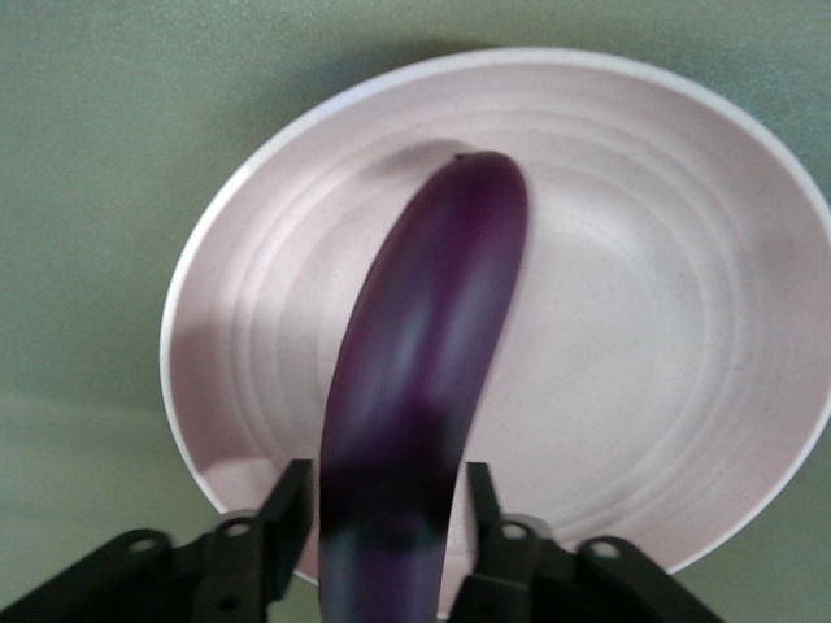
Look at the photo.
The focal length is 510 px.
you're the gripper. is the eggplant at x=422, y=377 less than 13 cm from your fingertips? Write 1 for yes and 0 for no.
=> 1
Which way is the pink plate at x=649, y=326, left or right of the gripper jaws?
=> Right.
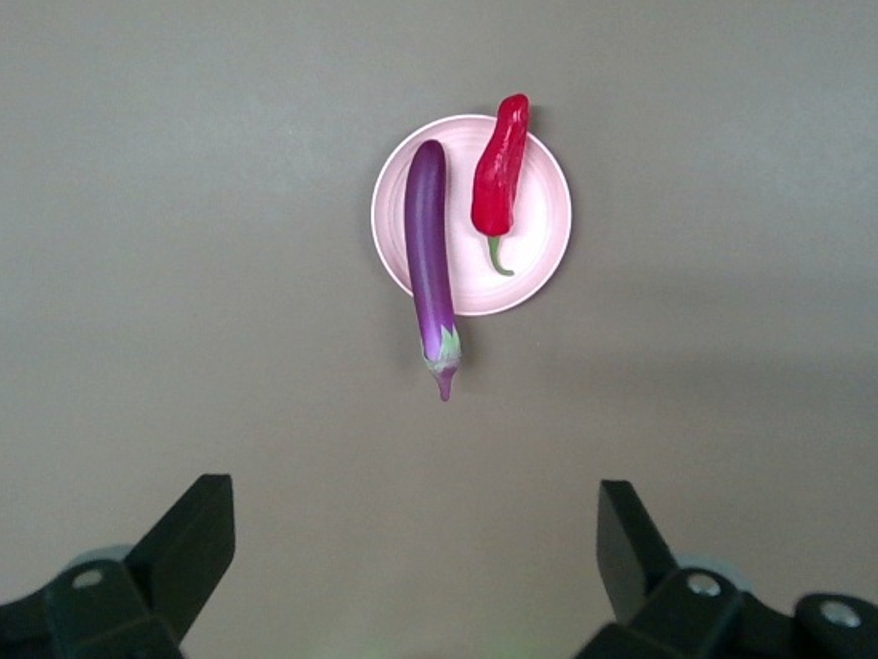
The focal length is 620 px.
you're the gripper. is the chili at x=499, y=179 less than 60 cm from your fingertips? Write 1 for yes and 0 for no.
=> 1
